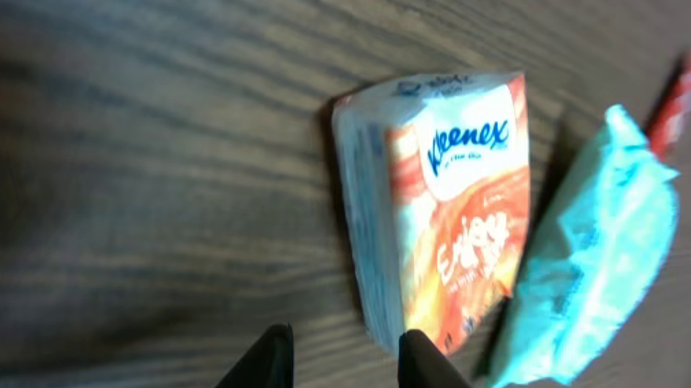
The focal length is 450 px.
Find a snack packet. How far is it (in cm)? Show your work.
Position in the image: (606, 228)
Edges: (524, 383), (651, 152)
Size in the image = √((651 − 524)² + (383 − 152)²) = 264 px
Real size ≈ 11.4 cm
Depth = focal length × real size / size in the image = 450 × 11.4 / 264 = 19.4 cm
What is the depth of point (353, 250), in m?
0.126
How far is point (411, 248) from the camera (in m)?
0.104
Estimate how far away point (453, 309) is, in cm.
12.0
